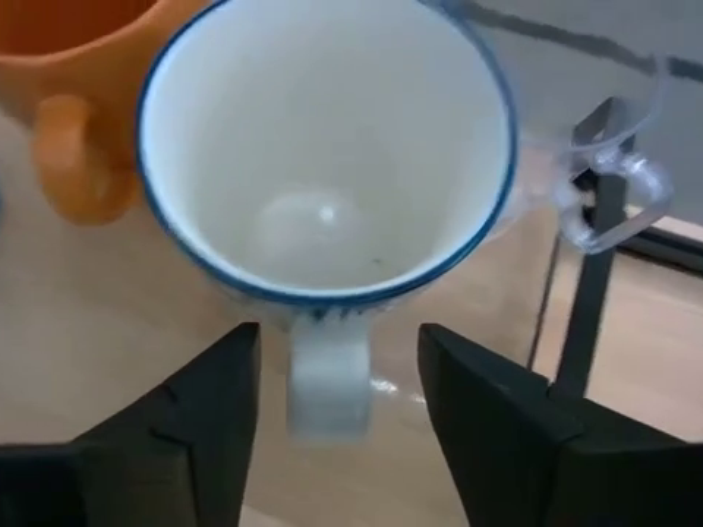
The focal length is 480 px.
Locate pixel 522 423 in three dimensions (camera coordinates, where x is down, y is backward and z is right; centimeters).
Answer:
(2.3, -7.1, 2.4)

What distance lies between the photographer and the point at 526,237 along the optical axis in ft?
0.717

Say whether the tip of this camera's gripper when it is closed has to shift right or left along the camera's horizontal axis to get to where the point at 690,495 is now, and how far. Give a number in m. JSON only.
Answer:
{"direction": "right", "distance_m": 0.031}

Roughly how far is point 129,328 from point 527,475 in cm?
16.4

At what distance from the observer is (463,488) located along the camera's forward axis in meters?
0.088

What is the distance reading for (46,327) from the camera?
0.181m

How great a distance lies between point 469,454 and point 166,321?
0.464 ft

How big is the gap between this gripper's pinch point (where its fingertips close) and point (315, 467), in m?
0.091

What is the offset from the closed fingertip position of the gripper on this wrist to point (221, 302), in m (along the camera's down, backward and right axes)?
(-0.002, -0.085, -0.054)

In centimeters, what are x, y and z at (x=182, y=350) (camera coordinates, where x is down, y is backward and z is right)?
(3.5, -18.6, -6.8)

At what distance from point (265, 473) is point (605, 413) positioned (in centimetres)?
13.7

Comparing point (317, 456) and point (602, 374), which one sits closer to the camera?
point (317, 456)

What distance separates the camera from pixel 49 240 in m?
0.192

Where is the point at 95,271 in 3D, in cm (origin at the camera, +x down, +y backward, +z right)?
(0.3, -19.1, -10.8)

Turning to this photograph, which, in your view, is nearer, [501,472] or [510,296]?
[501,472]

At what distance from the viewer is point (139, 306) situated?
189 millimetres

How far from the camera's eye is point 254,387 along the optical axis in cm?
8.7

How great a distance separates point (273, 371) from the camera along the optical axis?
0.616 ft

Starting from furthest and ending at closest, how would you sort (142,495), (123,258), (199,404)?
1. (123,258)
2. (199,404)
3. (142,495)

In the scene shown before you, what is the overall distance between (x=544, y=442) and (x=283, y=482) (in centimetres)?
13.4

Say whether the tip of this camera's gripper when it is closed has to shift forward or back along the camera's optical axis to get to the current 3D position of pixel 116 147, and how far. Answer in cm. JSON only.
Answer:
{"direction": "forward", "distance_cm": 3.1}

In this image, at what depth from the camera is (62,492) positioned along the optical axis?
0.105 ft

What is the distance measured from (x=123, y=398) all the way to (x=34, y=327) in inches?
1.91

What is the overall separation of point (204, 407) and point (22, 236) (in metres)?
0.179

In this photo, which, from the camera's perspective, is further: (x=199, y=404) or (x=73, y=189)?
(x=73, y=189)

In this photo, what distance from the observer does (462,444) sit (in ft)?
0.289

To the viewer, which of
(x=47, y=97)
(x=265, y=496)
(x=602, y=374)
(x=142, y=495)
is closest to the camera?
(x=142, y=495)
